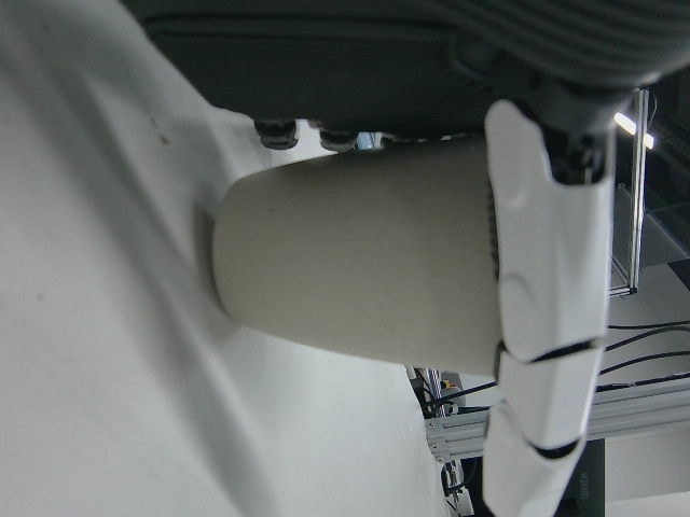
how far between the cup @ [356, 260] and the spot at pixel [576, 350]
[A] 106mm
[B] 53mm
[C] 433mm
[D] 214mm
[B]
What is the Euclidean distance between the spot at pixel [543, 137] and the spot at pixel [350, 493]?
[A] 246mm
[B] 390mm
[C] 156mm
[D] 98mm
[A]
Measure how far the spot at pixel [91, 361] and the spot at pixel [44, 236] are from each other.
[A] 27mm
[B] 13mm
[A]
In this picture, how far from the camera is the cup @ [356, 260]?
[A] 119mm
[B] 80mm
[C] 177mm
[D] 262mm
[A]
